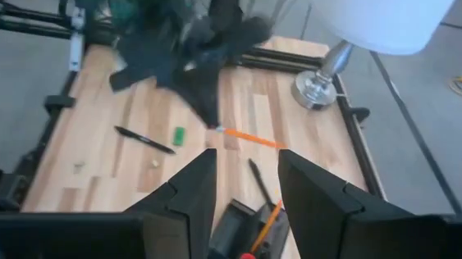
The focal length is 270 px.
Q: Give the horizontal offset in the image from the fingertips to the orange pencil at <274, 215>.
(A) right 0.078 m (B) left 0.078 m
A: A
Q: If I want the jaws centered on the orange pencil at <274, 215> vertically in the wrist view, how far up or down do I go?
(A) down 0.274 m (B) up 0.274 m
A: A
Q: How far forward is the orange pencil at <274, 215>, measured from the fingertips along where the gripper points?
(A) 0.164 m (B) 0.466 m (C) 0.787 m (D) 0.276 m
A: D
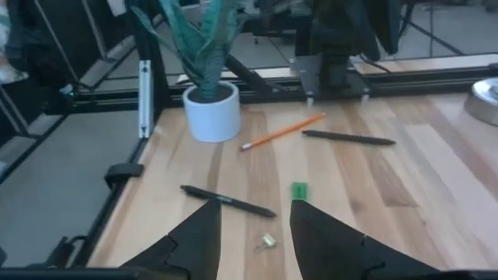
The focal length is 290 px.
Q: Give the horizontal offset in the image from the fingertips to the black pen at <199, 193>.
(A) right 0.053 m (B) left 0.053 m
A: B
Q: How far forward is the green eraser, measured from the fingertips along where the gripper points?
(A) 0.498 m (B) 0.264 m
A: B
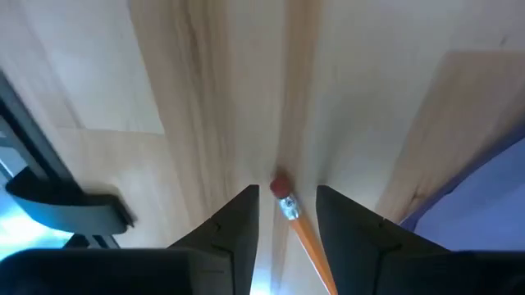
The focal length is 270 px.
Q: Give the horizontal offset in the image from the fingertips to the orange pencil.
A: left 0.003 m
